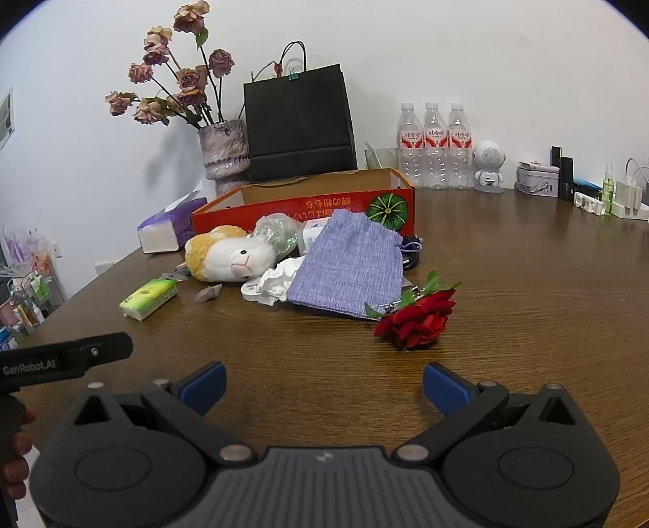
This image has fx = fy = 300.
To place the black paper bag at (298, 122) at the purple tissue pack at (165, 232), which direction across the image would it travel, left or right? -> left
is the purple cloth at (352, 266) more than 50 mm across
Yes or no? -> yes
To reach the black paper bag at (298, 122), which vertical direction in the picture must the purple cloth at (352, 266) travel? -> up
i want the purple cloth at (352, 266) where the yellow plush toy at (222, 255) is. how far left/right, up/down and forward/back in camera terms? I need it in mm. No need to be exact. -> left: 141 mm, up: 16 mm, forward: 31 mm
